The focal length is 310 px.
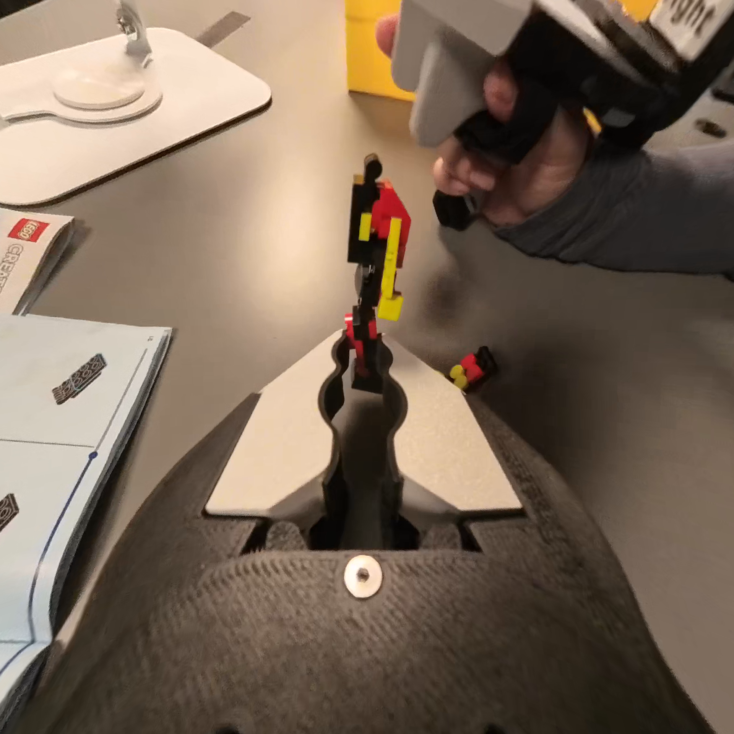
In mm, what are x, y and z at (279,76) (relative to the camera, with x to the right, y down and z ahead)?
(-84, -278, 294)

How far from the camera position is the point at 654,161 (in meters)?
0.180

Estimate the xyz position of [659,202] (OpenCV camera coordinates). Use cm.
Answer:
(17.7, -9.9, 18.6)

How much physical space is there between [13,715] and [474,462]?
0.576ft

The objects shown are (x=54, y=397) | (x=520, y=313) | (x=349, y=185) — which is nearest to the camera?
(x=54, y=397)

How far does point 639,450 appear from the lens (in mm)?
169

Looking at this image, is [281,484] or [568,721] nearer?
[568,721]

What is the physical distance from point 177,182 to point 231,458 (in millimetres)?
234

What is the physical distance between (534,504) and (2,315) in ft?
0.816

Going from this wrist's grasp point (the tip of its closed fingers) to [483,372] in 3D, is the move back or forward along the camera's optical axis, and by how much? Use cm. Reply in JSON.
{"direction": "forward", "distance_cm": 2.0}

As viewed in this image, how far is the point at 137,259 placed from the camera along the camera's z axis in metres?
0.188

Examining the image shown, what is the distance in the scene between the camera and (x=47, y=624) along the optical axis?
0.360 feet

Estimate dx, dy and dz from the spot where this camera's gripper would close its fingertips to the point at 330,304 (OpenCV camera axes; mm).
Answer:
(-22, -23, 37)

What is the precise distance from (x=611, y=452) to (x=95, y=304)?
29.5 cm

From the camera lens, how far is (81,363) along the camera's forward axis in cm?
15.2

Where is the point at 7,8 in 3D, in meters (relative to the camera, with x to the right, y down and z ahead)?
(-1.756, -1.751, 1.504)

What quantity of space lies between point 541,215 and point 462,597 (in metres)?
0.211

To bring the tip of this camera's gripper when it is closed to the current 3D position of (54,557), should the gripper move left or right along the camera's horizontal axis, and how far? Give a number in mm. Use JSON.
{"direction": "left", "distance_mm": 115}

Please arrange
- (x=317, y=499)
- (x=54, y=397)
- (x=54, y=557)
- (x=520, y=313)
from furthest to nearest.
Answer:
(x=520, y=313) → (x=54, y=397) → (x=54, y=557) → (x=317, y=499)

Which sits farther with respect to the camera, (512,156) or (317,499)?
(512,156)

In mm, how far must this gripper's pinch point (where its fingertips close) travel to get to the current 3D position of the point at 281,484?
95

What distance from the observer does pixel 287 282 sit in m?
0.193

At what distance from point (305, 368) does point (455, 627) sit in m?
0.080

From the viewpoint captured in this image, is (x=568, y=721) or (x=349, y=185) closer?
(x=568, y=721)

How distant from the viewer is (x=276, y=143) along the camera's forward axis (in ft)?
0.822

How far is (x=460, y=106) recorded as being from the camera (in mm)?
139

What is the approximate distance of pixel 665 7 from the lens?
145mm
